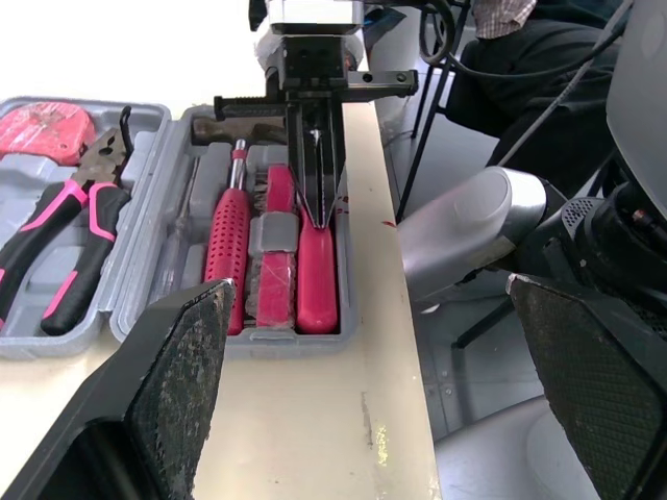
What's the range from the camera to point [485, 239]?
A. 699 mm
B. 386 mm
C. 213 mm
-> B.
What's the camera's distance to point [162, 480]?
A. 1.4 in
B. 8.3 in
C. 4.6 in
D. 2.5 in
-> D.
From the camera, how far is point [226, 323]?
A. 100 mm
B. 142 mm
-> A.
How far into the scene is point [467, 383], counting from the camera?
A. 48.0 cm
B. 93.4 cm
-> B.
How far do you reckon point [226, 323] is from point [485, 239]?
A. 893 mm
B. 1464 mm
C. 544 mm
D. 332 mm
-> D.
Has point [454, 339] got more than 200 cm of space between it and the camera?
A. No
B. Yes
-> A.
